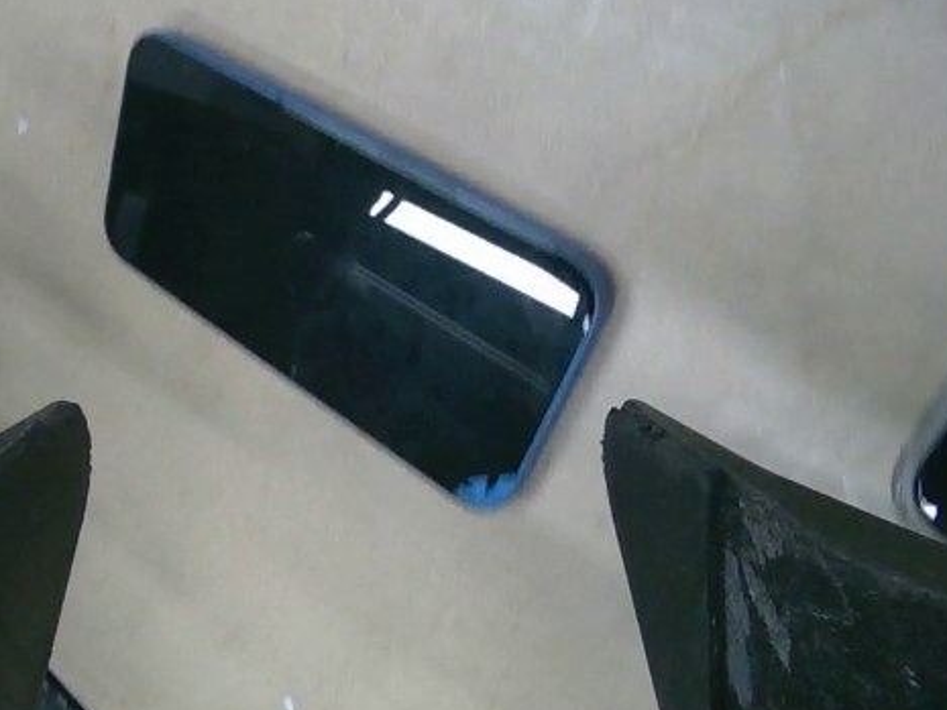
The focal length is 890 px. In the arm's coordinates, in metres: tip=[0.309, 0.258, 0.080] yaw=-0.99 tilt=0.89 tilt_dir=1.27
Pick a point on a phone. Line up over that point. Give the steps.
Phone: at (408, 298)
Spot straight below the gripper: (518, 342)
Offset right in the picture ≈ -0.028 m
Offset up in the picture ≈ 0.006 m
Picture right, in the arm's axes = (cos(yaw), sin(yaw)) = (cos(-0.99), sin(-0.99)) = (0.549, -0.836)
Picture up, in the arm's axes = (-sin(yaw), cos(yaw)) = (0.836, 0.549)
Move = offset right × picture right + offset up × picture up = -0.028 × (0.549, -0.836) + 0.006 × (0.836, 0.549) = (-0.010, 0.027) m
Target = tip + move = (0.309, 0.258) + (-0.010, 0.027) = (0.299, 0.285) m
Distance to move = √((-0.010)² + 0.027²) = 0.029 m
Lined up already (within 0.02 m)? 0.029 ≥ 0.02, so no
